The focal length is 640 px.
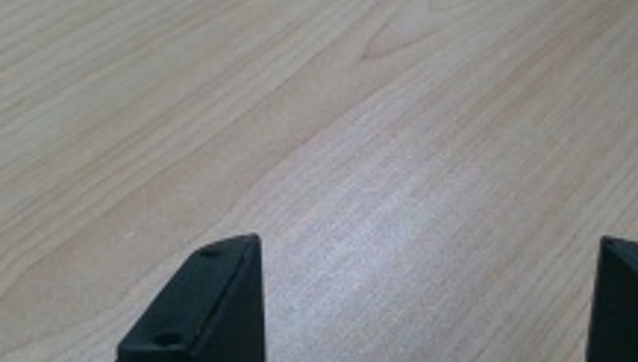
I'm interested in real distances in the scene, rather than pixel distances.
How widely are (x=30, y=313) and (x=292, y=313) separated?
57 millimetres

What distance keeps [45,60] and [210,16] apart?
50 mm

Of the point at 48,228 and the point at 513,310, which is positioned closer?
the point at 513,310

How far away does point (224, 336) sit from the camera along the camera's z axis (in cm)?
7.9

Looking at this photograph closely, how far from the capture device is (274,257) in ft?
0.481

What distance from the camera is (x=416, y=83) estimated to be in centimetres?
18.3

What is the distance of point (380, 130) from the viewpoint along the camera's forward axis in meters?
0.172

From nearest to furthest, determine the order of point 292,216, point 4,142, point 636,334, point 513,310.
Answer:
point 636,334
point 513,310
point 292,216
point 4,142

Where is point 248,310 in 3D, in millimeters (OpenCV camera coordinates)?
(-10, 19, 91)

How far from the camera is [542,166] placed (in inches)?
6.34

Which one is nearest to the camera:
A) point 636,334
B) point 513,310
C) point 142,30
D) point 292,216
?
point 636,334

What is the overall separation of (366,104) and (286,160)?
0.096 feet

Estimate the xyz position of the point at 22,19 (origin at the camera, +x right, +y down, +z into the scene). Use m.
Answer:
(-0.090, -0.049, 0.209)

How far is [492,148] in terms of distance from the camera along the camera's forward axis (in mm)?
166

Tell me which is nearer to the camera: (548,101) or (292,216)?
(292,216)

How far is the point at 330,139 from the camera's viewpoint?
17.0 cm

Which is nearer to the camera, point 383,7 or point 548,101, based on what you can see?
point 548,101

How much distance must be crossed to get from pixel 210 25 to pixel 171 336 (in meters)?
0.148

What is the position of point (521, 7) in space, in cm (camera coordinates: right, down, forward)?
(6.5, -5.5, 20.4)

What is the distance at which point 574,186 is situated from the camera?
156 millimetres

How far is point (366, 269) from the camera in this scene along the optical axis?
14.3cm

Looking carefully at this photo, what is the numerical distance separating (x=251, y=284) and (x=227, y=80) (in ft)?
0.345

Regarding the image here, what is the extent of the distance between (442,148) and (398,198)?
21 mm
